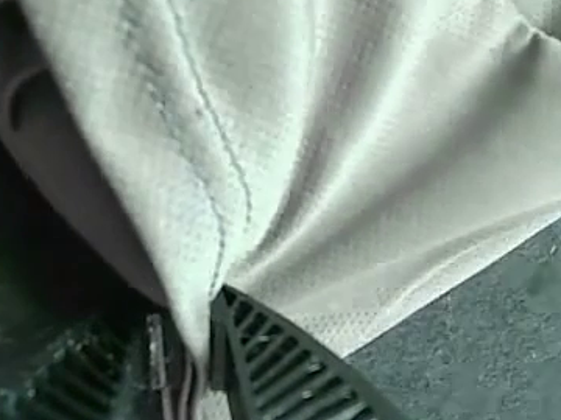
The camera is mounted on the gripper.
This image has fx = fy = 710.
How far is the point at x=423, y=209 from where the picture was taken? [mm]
137 mm
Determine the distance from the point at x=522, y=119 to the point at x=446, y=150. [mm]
15 mm
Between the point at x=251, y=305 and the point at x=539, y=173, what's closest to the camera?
the point at x=251, y=305
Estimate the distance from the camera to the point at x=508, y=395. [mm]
189 mm
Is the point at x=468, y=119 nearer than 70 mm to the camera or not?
no
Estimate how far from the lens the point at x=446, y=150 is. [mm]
137 mm
